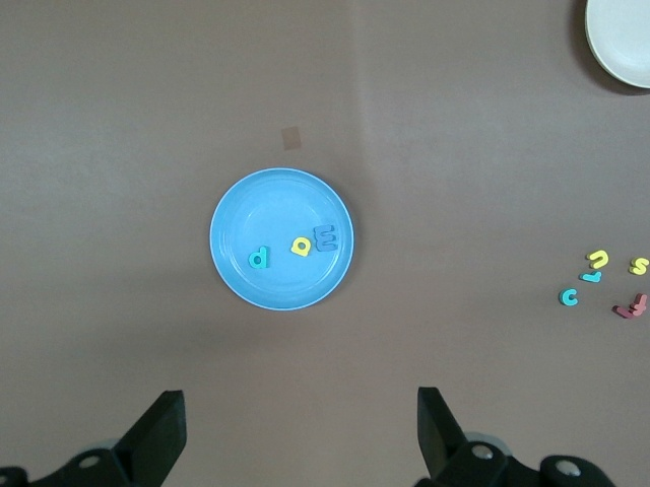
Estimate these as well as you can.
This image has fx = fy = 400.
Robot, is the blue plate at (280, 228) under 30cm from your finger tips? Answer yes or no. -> no
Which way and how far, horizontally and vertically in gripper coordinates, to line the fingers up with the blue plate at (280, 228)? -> left by 5.8cm and up by 5.4cm
